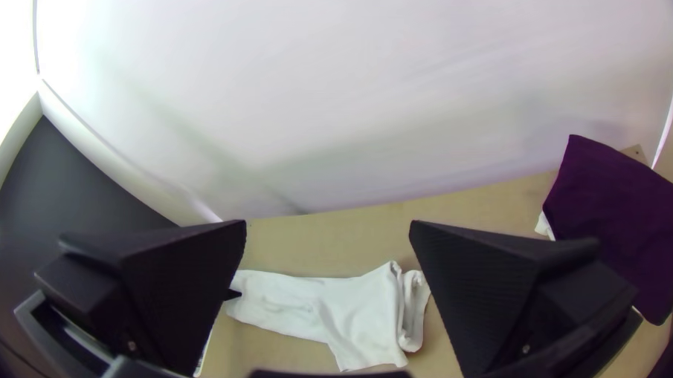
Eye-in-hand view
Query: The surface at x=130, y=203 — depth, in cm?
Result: 124.5
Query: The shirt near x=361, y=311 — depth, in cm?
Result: 47.8
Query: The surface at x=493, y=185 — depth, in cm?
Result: 45.1
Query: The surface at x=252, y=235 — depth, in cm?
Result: 87.8
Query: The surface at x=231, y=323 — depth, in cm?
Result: 68.9
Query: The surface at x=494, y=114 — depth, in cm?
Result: 41.7
